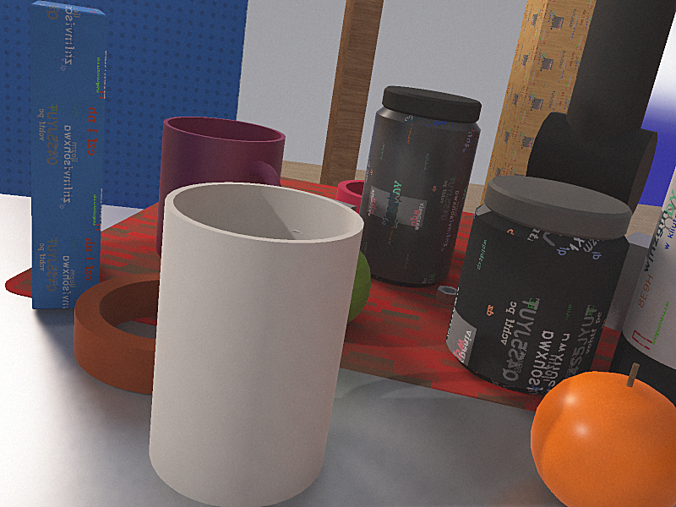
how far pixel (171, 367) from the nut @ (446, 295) It's about 275 mm.
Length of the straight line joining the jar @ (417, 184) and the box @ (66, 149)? The distance is about 238 mm.
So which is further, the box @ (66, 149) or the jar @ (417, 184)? That would be the jar.
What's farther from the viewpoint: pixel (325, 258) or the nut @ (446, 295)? The farther one is the nut @ (446, 295).
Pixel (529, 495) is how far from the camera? Roughly 287 mm from the viewpoint.
